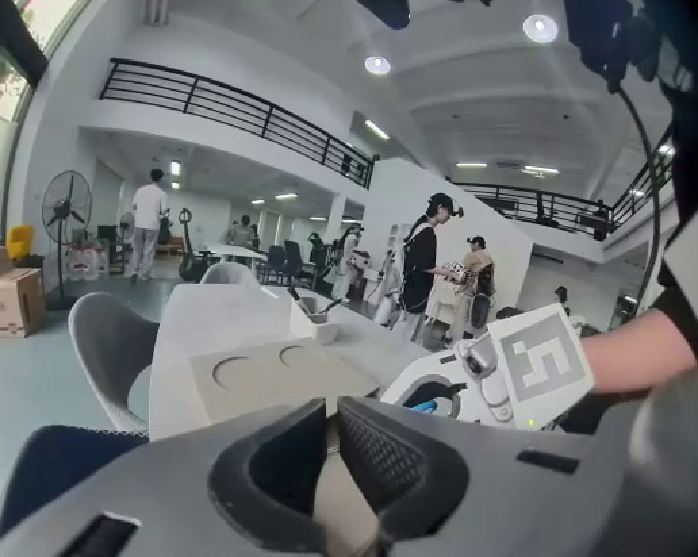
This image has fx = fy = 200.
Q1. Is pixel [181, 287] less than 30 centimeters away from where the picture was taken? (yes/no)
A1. No.

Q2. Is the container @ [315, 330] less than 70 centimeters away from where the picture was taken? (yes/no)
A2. Yes.

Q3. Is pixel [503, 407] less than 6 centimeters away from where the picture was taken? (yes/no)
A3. No.

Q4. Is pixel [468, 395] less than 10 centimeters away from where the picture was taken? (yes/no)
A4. No.

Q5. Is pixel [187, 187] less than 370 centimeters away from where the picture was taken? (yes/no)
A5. No.

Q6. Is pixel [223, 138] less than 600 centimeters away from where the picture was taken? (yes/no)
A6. Yes.

